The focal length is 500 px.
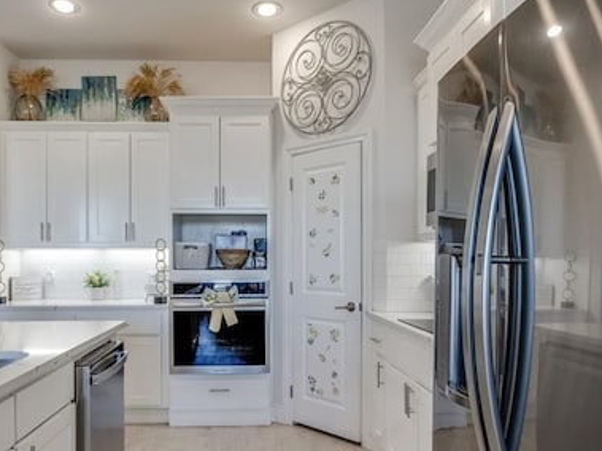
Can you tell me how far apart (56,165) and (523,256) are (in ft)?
12.8

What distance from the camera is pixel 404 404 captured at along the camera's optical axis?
103 inches

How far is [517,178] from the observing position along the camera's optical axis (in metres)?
1.06

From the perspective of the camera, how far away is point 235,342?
3.74m

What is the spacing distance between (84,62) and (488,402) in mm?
4484

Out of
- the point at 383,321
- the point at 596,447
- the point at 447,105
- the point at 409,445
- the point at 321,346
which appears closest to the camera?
the point at 596,447

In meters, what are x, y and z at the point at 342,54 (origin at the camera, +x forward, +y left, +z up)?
(3.69, -0.28, 1.21)

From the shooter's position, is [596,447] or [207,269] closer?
[596,447]

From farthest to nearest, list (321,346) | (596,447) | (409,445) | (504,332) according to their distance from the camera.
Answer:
(321,346)
(409,445)
(504,332)
(596,447)

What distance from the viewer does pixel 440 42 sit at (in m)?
2.84

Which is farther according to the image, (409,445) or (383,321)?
(383,321)

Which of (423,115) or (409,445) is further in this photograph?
(423,115)

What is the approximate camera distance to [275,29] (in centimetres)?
402

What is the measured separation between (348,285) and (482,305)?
8.07 ft

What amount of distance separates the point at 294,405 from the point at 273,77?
2.59 meters

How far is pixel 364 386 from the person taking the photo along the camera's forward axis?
3369 millimetres

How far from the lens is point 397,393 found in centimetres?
272

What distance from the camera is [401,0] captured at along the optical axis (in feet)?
11.6

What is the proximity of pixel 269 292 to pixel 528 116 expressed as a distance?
9.64ft

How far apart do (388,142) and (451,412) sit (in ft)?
7.64

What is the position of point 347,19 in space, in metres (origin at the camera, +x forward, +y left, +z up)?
(3.69, -0.31, 1.45)

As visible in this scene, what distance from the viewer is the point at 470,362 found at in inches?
44.2

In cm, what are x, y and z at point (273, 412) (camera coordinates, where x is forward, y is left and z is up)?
(380, 22, -146)
